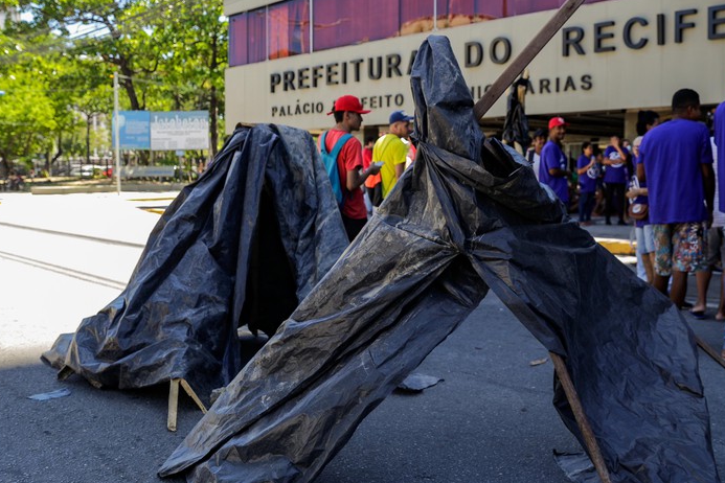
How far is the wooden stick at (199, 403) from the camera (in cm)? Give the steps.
Opposite edges: (174, 379), (174, 432)
Real size ≈ 28.6 cm
Size in pixels = 432 − 379 = 53 px
Focal length ≈ 740 px
Distance from the camera = focal length × real size / size in pixels = 740 × 28.6 / 53 = 399.3 cm
